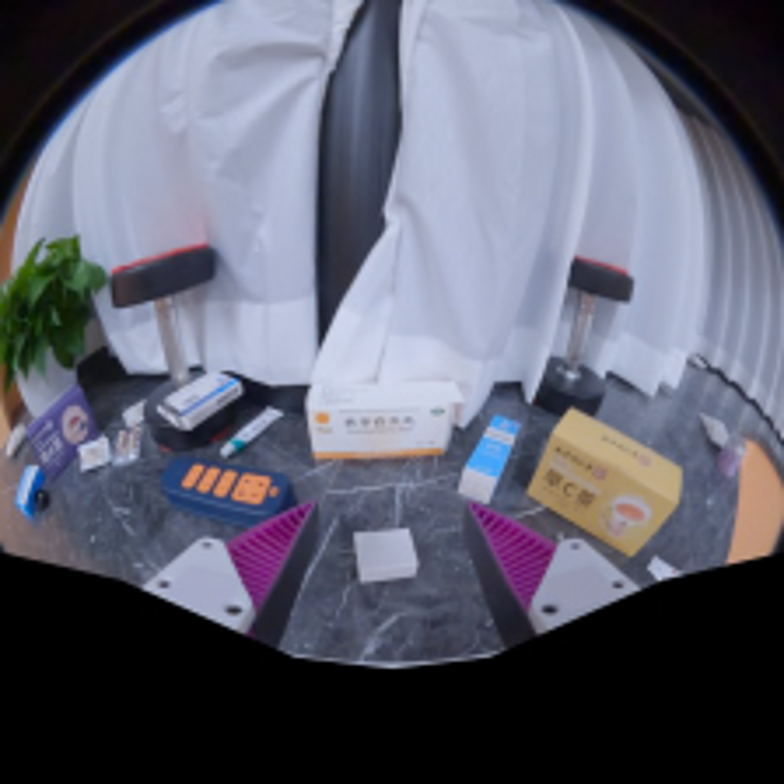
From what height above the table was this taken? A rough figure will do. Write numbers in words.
eleven inches
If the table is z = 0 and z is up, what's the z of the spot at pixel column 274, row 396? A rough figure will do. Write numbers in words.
one inch
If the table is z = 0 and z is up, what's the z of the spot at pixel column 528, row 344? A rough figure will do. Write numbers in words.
four inches
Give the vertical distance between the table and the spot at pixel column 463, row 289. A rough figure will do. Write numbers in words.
eight inches
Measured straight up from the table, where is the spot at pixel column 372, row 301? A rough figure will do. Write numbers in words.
seven inches
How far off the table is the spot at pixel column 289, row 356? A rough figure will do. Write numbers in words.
four inches
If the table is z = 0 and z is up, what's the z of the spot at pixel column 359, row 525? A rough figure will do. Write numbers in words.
zero inches
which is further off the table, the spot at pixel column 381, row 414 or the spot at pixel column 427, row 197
the spot at pixel column 427, row 197
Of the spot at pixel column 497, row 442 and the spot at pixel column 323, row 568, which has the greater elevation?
the spot at pixel column 497, row 442
